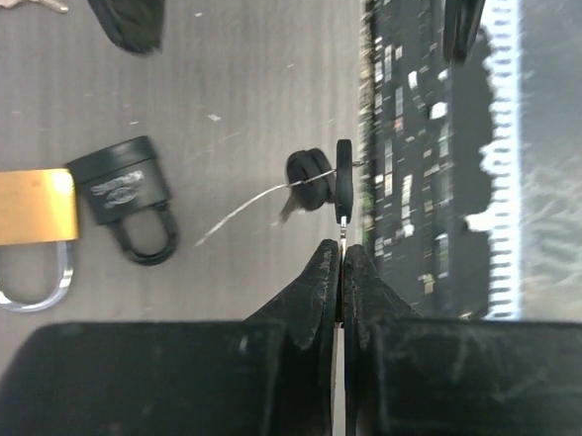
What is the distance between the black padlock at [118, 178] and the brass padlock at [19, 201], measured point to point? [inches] 3 in.
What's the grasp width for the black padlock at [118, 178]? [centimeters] 5 cm.
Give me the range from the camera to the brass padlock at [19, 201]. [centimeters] 29 cm.
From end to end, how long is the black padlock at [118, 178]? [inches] 3 in.
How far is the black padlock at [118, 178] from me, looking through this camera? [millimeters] 289 mm.
